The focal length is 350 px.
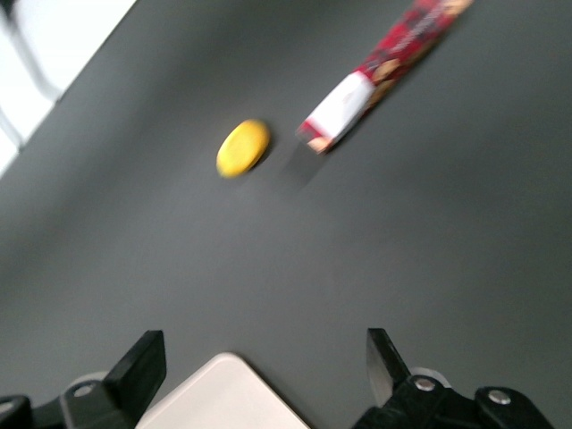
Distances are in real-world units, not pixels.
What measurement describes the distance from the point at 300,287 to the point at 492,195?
0.292m

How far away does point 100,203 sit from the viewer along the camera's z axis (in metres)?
0.553

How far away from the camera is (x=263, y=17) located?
488 millimetres

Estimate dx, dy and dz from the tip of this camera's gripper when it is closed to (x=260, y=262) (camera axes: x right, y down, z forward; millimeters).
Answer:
(-31, 14, 370)

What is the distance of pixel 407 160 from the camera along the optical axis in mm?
486

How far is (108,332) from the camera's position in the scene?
58.5 cm

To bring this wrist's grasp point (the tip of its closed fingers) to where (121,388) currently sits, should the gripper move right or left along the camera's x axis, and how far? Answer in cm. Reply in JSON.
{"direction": "left", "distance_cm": 4.3}

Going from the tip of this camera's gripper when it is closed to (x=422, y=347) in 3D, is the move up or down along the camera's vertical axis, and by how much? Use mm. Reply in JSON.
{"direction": "down", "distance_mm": 121}

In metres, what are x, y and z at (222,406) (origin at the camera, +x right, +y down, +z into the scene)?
(-0.104, 0.298, 0.548)

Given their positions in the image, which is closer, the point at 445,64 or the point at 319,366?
the point at 445,64

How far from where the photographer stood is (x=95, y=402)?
0.319 ft

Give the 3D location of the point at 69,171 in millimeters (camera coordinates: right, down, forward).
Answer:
(-351, -77, 551)

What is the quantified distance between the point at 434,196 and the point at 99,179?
50.7 centimetres

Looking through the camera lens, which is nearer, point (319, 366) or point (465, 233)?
point (465, 233)

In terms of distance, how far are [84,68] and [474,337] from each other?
68.0cm

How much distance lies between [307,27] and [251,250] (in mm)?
333

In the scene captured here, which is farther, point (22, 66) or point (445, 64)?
point (22, 66)

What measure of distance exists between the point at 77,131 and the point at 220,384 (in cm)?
45.8

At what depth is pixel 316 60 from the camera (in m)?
0.494

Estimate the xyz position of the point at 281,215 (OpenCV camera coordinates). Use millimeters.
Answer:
(-11, -5, 520)

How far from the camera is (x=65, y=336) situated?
23.34 inches

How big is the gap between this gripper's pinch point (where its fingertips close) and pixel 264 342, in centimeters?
41.1

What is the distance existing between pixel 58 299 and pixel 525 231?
2.347ft

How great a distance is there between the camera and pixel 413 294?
492mm

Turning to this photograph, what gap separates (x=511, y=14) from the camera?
1.458 ft
